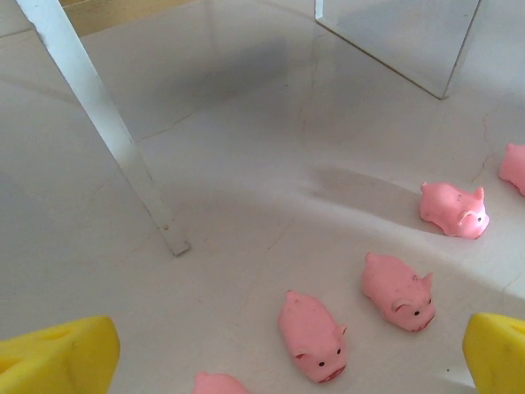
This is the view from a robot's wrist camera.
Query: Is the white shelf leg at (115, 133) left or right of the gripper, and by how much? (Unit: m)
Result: 0.081 m to the left or so.
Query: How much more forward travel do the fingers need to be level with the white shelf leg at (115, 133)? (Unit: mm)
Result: I'd say 90 mm.
